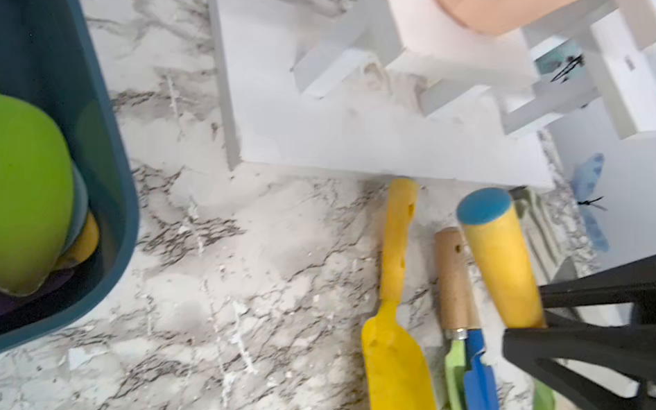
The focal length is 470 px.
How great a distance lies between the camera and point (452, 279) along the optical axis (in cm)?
41.9

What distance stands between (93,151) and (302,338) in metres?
0.180

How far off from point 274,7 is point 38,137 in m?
0.229

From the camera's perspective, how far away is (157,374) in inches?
10.45

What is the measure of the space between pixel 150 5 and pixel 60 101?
0.123 metres

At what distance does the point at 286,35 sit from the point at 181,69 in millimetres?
102

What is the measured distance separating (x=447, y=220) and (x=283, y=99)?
0.712 feet

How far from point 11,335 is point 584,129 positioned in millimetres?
808

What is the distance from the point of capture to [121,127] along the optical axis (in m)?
0.296

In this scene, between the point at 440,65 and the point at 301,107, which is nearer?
the point at 440,65

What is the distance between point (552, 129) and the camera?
2.601 feet

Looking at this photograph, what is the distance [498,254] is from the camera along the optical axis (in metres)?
0.192

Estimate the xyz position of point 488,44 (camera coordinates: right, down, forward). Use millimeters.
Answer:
(100, -94, 286)

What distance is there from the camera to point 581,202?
0.774 metres

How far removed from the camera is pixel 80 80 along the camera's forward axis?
231 mm

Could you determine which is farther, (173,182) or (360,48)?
(360,48)

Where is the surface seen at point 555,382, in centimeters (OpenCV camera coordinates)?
(9.8, 7.1, 20.4)

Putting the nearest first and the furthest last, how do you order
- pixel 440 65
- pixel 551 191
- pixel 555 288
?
pixel 555 288
pixel 440 65
pixel 551 191

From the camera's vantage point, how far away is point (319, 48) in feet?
1.193

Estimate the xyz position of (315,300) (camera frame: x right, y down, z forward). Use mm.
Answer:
(-9, 65, 347)

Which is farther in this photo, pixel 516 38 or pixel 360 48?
pixel 360 48

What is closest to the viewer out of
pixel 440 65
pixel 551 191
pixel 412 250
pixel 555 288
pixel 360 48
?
pixel 555 288

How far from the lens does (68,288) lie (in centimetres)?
23.6
